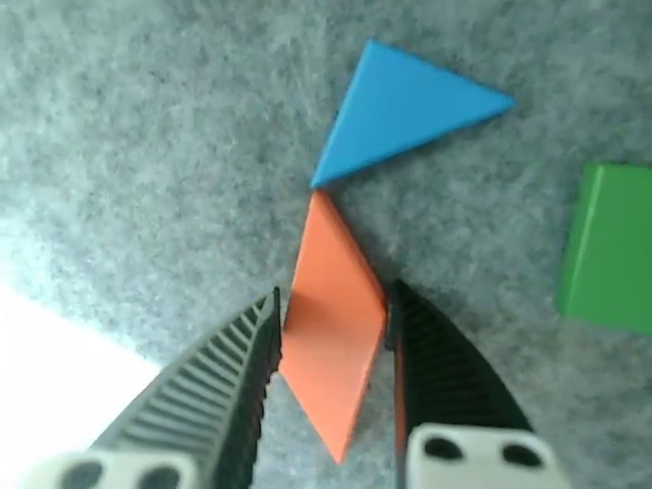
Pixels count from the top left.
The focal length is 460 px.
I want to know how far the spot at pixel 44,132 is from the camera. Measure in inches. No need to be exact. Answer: 5
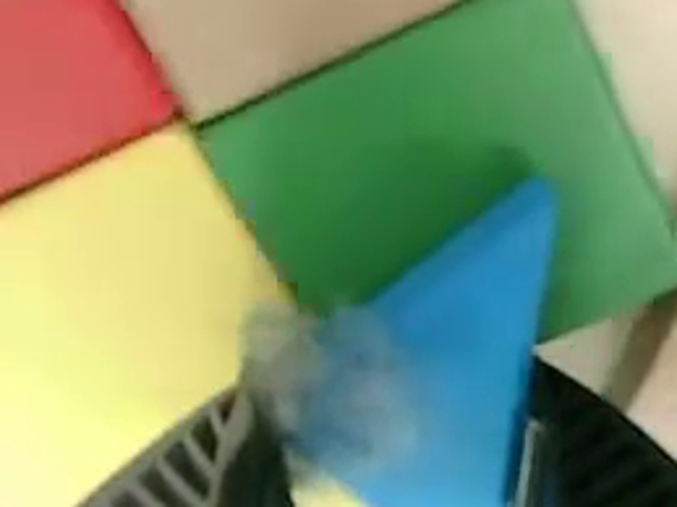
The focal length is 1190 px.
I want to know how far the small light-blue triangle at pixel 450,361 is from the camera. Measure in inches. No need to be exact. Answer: 4
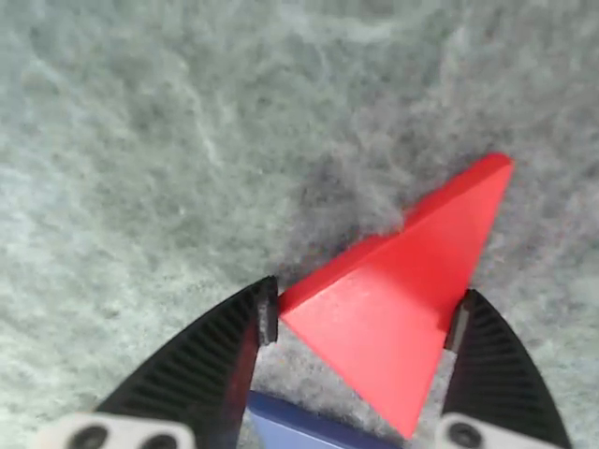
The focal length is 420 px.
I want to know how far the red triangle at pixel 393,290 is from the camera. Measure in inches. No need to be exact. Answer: 4
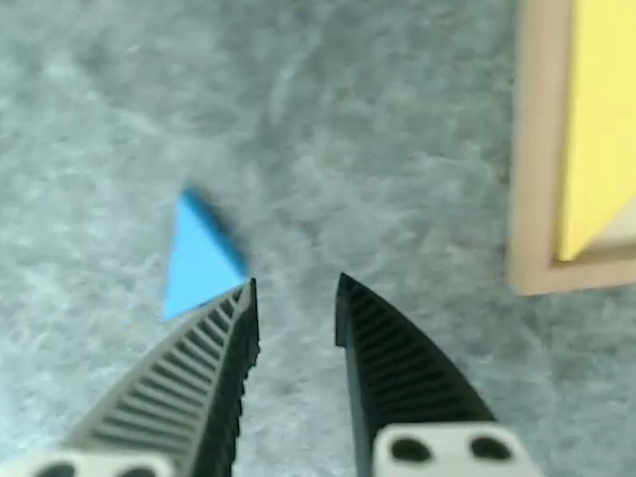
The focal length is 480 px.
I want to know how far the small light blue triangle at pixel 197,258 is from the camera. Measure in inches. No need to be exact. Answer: 6
